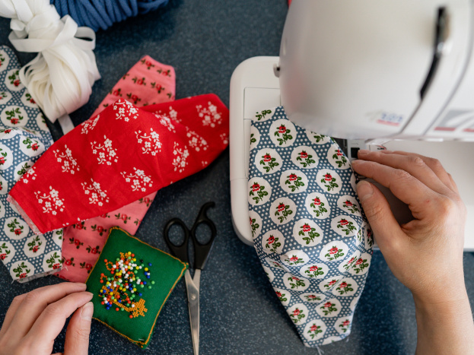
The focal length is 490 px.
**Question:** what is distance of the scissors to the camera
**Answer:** 19.5 in

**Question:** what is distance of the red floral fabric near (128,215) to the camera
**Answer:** 19.6 in

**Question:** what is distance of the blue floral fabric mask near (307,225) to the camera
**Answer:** 16.2 in

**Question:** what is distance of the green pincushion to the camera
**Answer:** 18.7 in

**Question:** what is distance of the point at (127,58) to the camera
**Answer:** 21.1 in

